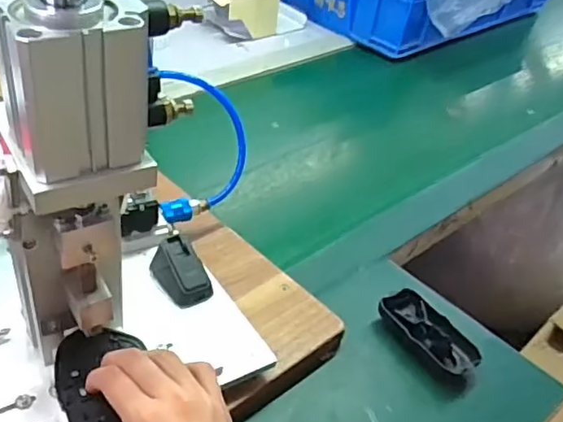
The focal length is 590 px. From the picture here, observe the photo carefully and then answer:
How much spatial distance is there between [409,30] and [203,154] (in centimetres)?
51.3

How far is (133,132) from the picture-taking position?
1.046ft

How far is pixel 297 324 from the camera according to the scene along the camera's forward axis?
60.0 centimetres

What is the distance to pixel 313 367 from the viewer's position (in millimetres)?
584

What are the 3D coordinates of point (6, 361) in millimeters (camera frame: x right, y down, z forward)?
(-231, 126, 469)

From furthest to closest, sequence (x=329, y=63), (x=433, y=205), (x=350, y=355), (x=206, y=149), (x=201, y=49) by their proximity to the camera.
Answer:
(x=329, y=63) > (x=201, y=49) > (x=206, y=149) > (x=433, y=205) > (x=350, y=355)

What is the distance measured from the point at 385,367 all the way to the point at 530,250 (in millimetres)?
900

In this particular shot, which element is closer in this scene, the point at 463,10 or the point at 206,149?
the point at 206,149

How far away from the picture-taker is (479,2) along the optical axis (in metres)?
1.177

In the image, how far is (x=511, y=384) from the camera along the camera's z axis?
1.996 ft

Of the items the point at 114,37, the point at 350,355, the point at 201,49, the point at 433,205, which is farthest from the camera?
the point at 201,49

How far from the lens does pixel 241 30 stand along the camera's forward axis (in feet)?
3.893

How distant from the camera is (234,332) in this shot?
1.795 ft

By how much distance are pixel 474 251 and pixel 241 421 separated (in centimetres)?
100.2

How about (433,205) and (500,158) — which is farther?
(500,158)

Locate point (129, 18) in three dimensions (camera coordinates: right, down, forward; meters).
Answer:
(-0.074, -0.093, 0.287)

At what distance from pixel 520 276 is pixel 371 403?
0.943 meters

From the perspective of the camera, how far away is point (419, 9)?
117.7cm

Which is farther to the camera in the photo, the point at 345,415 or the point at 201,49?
the point at 201,49

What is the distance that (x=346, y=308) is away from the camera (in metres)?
0.650

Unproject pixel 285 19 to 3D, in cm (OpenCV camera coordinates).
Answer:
(0.3, -39.5, 127.2)

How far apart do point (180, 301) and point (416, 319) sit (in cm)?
25.5

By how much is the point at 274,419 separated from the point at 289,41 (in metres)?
0.881
